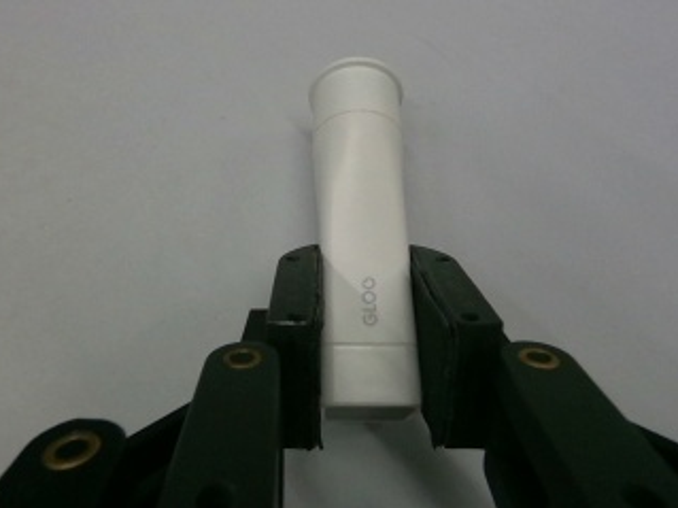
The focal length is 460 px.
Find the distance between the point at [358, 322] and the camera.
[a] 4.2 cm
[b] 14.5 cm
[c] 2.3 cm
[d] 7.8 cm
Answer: d
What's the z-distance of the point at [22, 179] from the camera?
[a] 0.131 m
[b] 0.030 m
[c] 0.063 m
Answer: a
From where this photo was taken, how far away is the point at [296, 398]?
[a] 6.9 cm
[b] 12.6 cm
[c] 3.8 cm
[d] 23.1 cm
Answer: a
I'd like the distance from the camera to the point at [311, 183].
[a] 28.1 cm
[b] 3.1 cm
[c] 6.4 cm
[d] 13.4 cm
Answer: d
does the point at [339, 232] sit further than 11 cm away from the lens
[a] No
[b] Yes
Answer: a
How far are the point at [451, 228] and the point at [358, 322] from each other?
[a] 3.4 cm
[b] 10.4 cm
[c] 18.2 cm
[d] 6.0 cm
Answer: d
